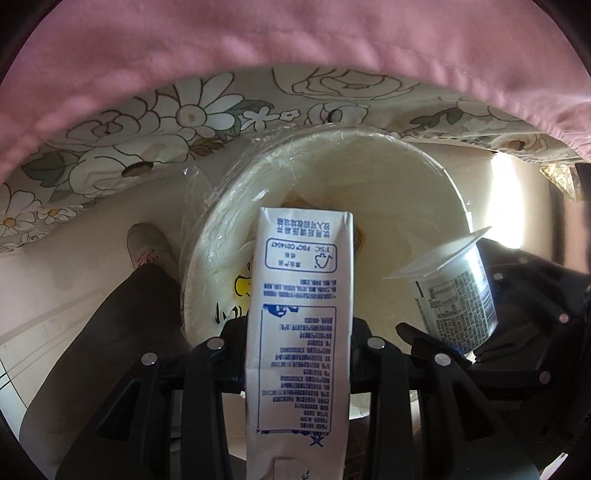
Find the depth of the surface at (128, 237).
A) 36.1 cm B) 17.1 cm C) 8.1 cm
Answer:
A
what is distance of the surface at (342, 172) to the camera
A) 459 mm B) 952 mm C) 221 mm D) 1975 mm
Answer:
C
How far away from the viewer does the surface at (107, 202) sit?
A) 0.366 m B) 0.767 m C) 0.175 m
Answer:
A
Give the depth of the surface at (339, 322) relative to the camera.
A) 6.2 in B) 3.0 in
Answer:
B
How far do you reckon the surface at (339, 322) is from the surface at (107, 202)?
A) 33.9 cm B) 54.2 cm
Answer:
B
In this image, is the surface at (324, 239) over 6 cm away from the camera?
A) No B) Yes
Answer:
B
